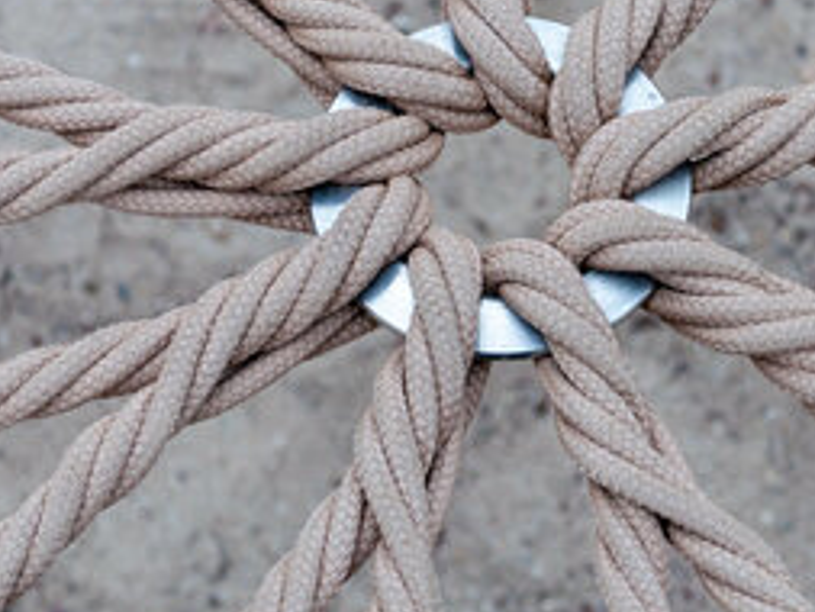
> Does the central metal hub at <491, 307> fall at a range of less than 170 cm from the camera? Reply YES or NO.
YES
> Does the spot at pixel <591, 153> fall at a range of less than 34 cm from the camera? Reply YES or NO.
NO
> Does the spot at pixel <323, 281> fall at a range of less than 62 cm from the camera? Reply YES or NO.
NO
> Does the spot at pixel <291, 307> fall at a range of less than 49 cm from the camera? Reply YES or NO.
NO
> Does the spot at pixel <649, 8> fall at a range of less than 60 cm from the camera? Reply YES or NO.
NO
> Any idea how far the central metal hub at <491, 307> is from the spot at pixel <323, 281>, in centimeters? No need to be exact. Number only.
5
